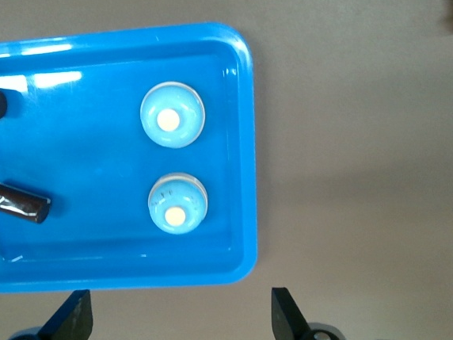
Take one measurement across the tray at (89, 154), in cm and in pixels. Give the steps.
True size ≈ 26.7 cm
Edge pixels: (95, 34), (105, 288)
Apparent size = √((105 - 95)² + (288 - 34)²) = 254 px
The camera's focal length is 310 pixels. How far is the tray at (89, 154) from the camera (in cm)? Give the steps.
Distance = focal length × true size / apparent size = 310 × 26.7 / 254 = 32.6 cm
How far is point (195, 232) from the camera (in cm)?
35.5
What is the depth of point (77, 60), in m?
0.290
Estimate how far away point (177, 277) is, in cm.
34.2
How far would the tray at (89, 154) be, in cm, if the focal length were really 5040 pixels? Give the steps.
Distance = focal length × true size / apparent size = 5040 × 26.7 / 254 = 529.8 cm
